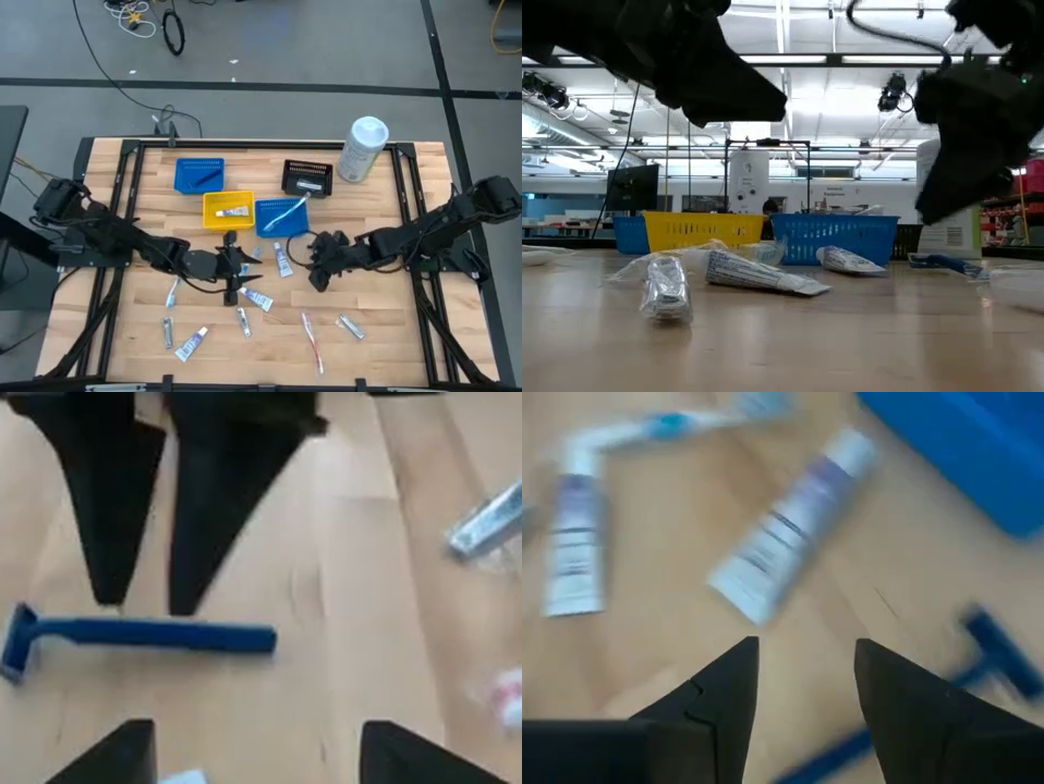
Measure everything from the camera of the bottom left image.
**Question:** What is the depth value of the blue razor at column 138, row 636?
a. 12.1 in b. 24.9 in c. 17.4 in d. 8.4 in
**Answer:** a.

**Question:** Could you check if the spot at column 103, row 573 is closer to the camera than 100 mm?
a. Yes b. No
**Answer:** b.

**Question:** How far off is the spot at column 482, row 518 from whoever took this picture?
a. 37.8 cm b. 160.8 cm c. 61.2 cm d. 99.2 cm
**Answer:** a.

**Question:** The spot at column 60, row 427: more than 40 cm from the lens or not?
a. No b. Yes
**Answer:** a.

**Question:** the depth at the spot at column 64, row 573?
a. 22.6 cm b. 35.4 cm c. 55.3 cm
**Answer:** b.

